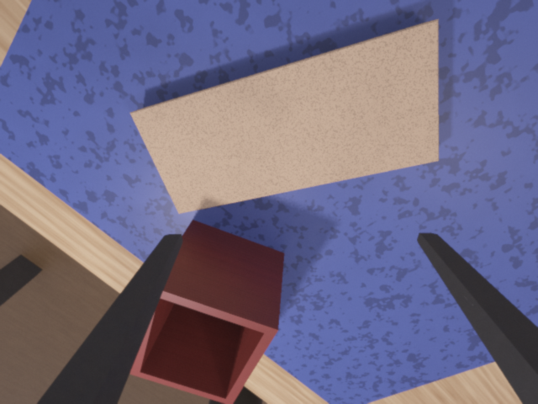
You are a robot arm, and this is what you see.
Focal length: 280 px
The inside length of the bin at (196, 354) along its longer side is 4.1 inches.
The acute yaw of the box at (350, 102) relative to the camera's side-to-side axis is 16 degrees.
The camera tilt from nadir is 29 degrees.
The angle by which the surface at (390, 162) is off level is 0 degrees.
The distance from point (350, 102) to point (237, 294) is 6.5 inches.
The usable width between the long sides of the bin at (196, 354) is 3.2 inches.
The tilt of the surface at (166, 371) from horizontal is 90 degrees.
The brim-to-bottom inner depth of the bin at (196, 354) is 3.2 inches.
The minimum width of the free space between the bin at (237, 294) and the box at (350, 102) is 0.7 inches.
